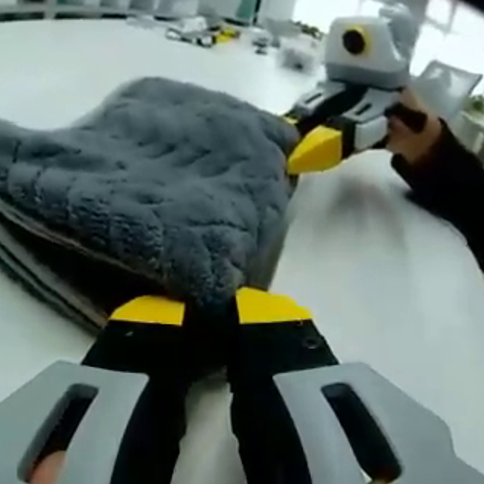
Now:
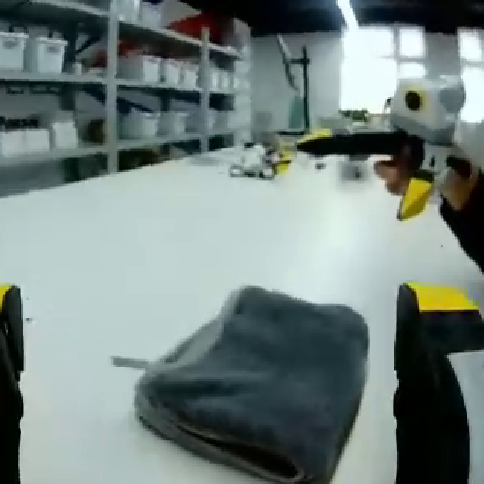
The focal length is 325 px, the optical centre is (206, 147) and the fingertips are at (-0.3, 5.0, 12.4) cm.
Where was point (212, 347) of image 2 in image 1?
[80, 127]
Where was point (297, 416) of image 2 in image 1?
[179, 208]
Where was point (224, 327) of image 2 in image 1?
[104, 110]
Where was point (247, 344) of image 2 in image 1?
[129, 126]
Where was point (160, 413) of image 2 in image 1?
out of view
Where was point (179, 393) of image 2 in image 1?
[10, 154]
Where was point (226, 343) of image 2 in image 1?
[101, 125]
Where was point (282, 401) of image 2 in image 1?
[159, 189]
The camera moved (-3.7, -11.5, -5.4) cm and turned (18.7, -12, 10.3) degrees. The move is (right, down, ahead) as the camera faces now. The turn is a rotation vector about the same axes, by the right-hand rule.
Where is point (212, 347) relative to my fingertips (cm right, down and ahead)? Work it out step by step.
Same point in image 1: (80, 127)
Lens distortion: too large to triangulate
Depth ≈ 24.9 cm
Right of the camera ≈ 0.6 cm
Down from the camera ≈ 17.8 cm
Offset = (right, down, depth) - fingertips = (0.6, 17.8, 24.9) - (-0.3, 5.0, 12.4) = (0.9, 12.8, 12.5) cm
Between the fingers? no
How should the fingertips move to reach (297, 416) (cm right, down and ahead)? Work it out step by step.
Same point in image 1: (179, 208)
Lens distortion: too large to triangulate
Depth ≈ 15.3 cm
Right of the camera ≈ 6.1 cm
Down from the camera ≈ 17.8 cm
Offset = (right, down, depth) - fingertips = (6.1, 17.8, 15.3) - (-0.3, 5.0, 12.4) = (6.4, 12.8, 2.9) cm
Between the fingers? no
